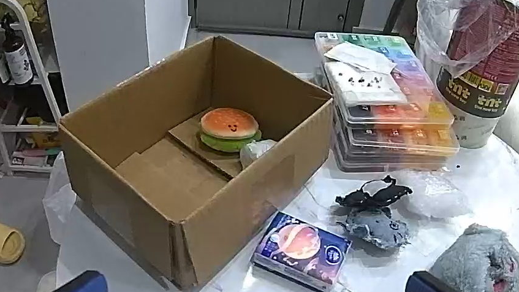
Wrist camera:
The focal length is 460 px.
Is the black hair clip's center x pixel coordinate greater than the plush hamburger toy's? Yes.
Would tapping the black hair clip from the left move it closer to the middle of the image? No.
